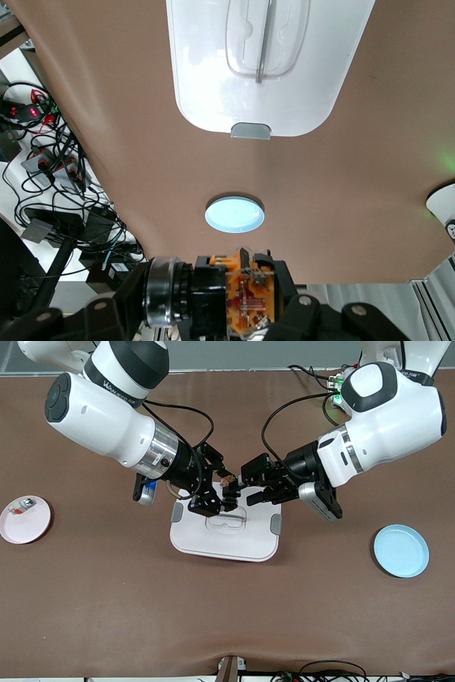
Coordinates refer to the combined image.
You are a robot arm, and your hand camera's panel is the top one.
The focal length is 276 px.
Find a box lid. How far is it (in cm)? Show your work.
Pixel: (213, 70)
Opposite edges: (172, 68), (348, 68)
Size in pixels = 348 - 172 = 176 px
Physical size: about 23.7 cm
Distance = focal length * physical size / size in pixels = 276 * 23.7 / 176 = 37.2 cm
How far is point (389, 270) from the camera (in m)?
1.16
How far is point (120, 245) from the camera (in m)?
1.03
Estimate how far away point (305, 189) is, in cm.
78.1
